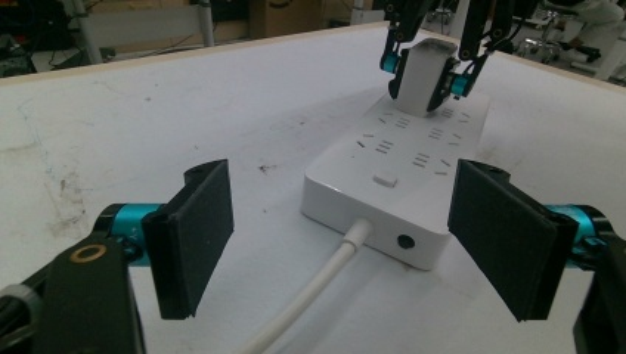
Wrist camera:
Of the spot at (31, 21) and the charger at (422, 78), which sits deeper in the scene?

I'd go with the spot at (31, 21).

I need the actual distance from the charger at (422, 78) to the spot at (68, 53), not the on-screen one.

Close to 253.7 centimetres.

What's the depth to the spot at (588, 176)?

Its depth is about 26.3 centimetres.

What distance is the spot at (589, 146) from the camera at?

Around 30.5 centimetres.

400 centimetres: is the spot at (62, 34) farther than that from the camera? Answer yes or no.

no

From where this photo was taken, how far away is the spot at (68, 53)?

Around 203.3 centimetres.

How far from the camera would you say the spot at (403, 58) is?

The depth is 24.9 centimetres.

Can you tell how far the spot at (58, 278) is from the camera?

5.3 centimetres.

